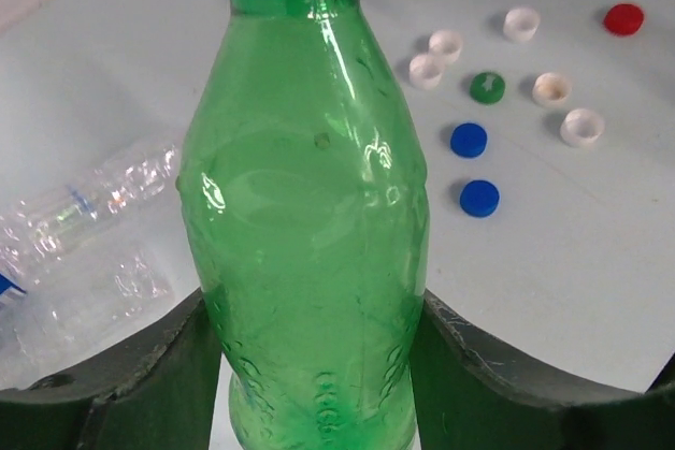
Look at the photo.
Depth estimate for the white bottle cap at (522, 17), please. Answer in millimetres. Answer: 445
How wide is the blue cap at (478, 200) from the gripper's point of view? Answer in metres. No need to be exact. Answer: 0.03
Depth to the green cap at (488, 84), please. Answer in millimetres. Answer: 414
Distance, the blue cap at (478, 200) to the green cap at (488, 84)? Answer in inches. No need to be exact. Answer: 5
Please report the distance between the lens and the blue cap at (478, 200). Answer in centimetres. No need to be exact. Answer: 37
